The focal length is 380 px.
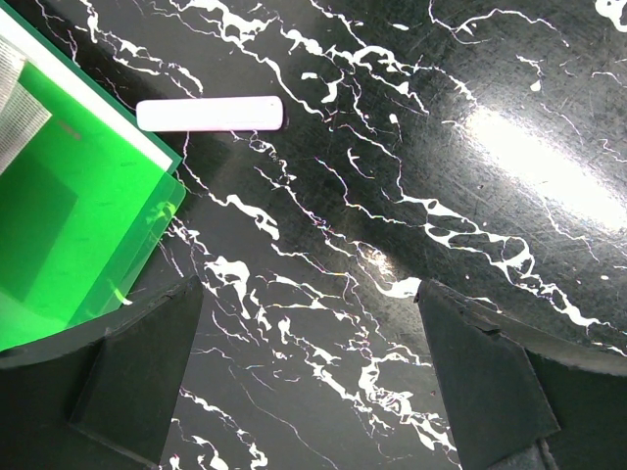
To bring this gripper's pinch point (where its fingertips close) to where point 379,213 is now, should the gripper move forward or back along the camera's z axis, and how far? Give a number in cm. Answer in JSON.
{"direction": "forward", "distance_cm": 13.0}

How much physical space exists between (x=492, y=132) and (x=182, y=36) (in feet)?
0.784

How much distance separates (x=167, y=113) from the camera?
29.2 cm

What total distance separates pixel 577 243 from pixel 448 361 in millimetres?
189

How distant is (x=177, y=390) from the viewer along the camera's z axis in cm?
12.8

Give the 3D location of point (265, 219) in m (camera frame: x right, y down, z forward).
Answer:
(-0.039, -0.015, 0.301)

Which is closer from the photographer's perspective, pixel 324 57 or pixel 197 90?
pixel 324 57

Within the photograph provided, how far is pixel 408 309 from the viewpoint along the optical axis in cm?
28.6

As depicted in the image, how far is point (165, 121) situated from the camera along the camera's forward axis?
294mm

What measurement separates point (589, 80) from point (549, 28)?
4.1 cm

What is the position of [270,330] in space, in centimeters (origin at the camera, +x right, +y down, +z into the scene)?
(-3.7, 7.6, 31.7)

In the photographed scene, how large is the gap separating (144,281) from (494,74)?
0.319m

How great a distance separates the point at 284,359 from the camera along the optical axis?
1.046 ft

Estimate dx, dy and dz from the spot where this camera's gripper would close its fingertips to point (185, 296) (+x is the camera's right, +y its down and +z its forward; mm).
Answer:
(-43, 1, -16)

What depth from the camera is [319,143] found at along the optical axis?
281 mm

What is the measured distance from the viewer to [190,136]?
304 mm

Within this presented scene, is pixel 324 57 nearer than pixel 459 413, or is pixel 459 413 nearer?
pixel 459 413

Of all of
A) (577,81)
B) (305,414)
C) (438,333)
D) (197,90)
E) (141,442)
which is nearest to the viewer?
(141,442)

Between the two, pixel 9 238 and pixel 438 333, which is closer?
pixel 438 333

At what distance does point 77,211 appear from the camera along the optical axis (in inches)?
13.28

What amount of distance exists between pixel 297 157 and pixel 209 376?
0.209m

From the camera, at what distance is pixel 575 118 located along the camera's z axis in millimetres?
239

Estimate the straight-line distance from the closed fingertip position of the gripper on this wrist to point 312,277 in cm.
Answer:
15.1

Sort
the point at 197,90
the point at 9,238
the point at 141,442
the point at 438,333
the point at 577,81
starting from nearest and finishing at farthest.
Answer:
the point at 141,442
the point at 438,333
the point at 577,81
the point at 197,90
the point at 9,238

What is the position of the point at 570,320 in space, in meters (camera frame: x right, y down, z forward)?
(0.176, 0.057, 0.260)

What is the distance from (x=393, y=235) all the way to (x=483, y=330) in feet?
0.614

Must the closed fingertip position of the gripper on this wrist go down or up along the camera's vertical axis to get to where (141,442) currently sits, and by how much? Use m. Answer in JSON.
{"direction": "down", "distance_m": 0.035}
